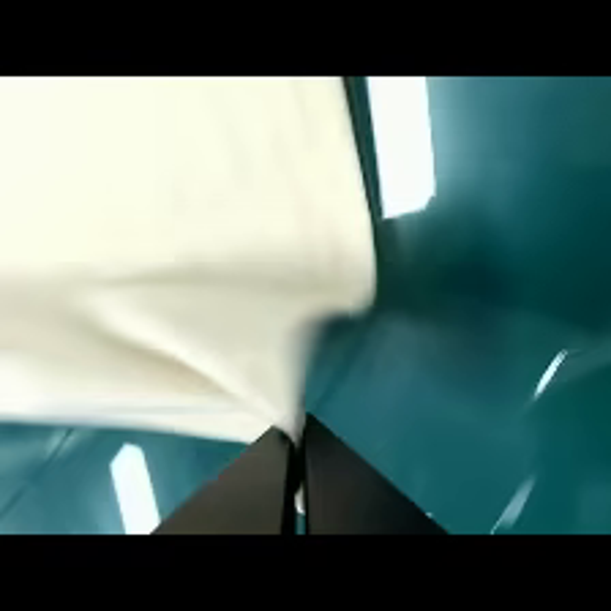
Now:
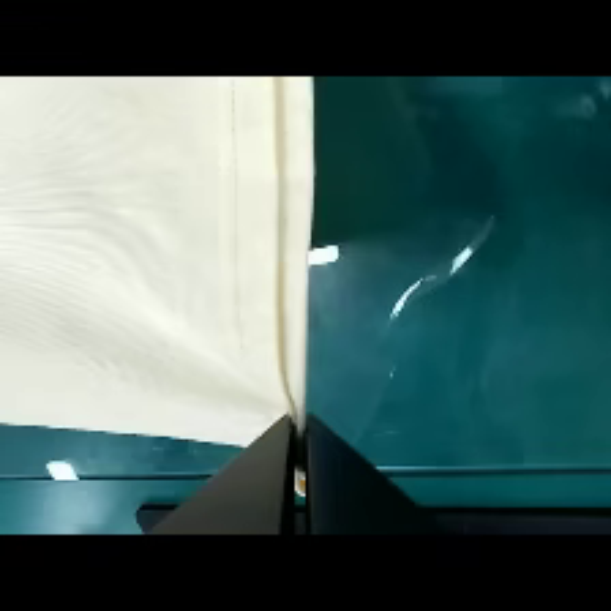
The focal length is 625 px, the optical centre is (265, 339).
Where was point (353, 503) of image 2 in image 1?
on the gripper
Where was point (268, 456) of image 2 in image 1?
on the gripper
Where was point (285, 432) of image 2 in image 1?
on the gripper
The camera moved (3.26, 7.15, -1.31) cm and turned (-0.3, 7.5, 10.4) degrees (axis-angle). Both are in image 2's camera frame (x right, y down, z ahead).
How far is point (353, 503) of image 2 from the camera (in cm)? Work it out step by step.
Match in image 1: it moves with the camera, so can't triangulate
Depth by eye ≈ 12.1 cm
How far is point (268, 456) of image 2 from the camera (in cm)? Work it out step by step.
Match in image 1: it moves with the camera, so can't triangulate
Depth by eye ≈ 13.7 cm
